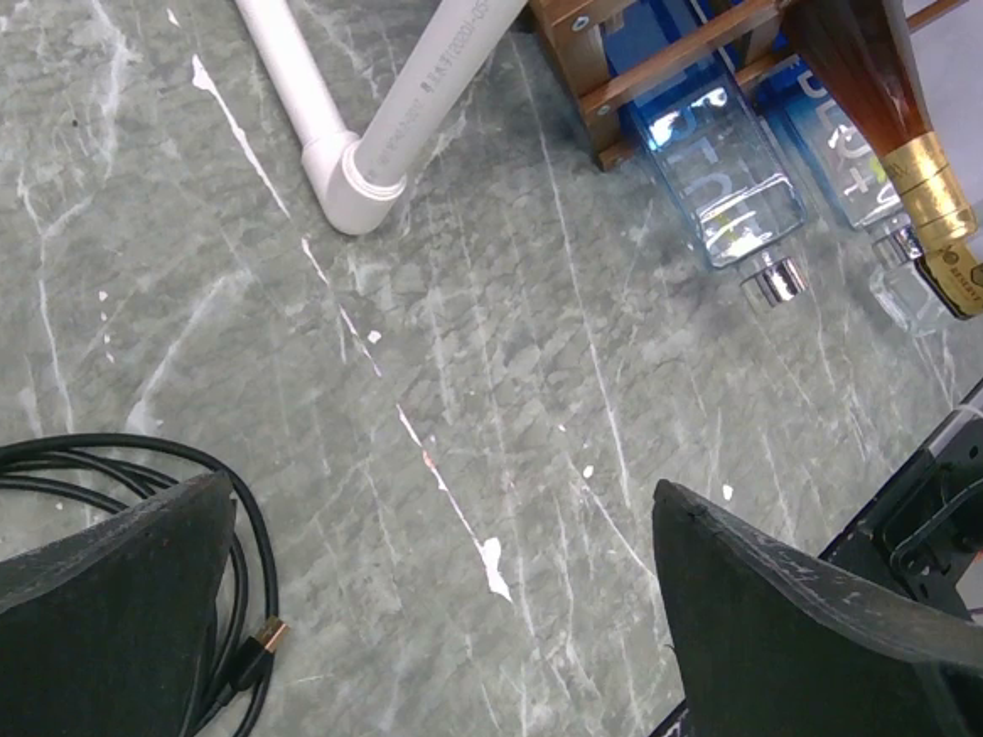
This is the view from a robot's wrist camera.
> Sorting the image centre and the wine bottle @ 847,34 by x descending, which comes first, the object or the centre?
the object
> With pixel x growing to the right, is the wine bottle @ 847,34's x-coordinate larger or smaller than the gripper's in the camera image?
larger
